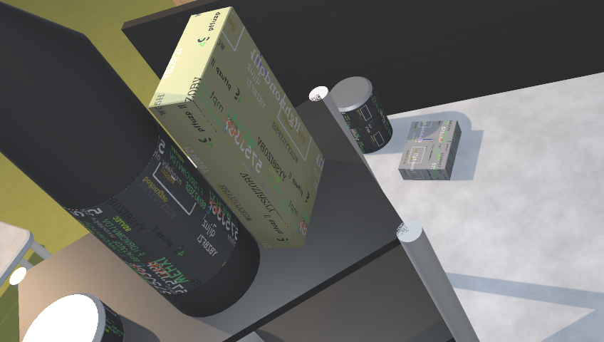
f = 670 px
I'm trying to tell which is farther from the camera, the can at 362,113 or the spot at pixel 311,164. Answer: the can at 362,113
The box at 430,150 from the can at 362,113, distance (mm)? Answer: 116 millimetres
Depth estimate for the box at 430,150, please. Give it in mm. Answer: Its depth is about 1004 millimetres.
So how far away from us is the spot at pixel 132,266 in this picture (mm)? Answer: I'd estimate 500 millimetres.
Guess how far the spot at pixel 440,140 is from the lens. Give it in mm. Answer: It's 1009 millimetres away.
